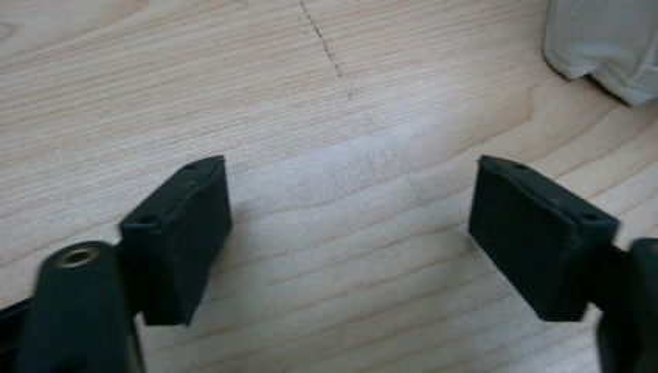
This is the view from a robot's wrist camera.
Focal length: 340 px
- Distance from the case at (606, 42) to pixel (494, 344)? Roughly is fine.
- 111 millimeters.
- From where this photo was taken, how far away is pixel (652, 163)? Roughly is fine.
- 124 millimeters.
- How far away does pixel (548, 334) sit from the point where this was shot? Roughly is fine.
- 96 millimeters.
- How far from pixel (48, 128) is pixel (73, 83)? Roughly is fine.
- 20 millimeters.
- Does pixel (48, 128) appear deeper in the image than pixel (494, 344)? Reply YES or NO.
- YES.
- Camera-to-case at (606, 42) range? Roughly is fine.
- 118 millimeters.
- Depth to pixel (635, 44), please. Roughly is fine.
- 110 millimeters.
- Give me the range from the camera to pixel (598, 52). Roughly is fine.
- 122 millimeters.
